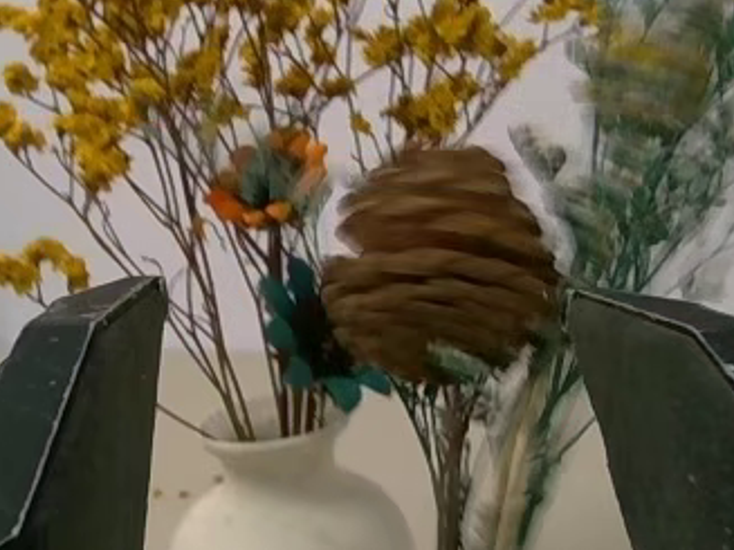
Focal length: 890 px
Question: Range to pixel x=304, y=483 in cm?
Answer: 28.0cm

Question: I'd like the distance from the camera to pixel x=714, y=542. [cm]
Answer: 7.7cm

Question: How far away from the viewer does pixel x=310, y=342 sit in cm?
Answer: 27.8cm

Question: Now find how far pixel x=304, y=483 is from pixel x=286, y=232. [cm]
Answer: 8.0cm

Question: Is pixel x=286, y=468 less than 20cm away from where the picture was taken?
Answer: no

